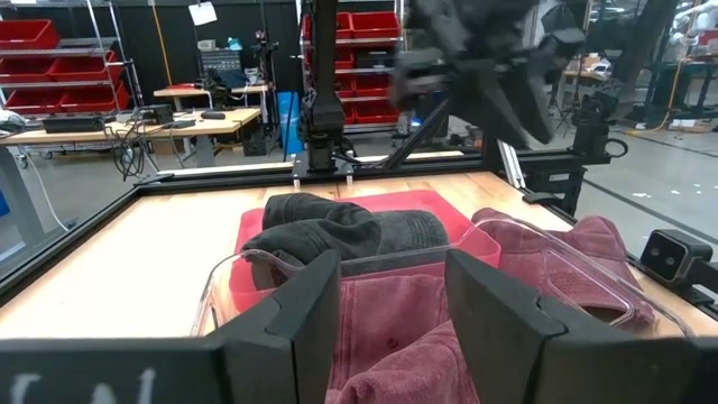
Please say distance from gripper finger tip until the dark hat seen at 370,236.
The gap is 25.4 cm.

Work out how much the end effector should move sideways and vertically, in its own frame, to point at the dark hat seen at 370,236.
Shift 0.2 cm left and 9.7 cm down.

